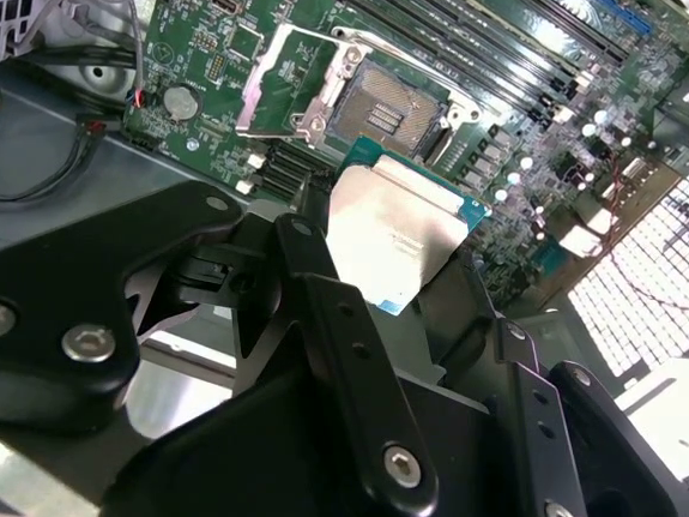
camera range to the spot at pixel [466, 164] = 309 mm
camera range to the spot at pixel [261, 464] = 64 mm
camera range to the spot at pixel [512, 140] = 299 mm
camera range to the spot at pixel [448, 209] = 149 mm
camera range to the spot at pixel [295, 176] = 313 mm
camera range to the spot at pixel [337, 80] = 275 mm
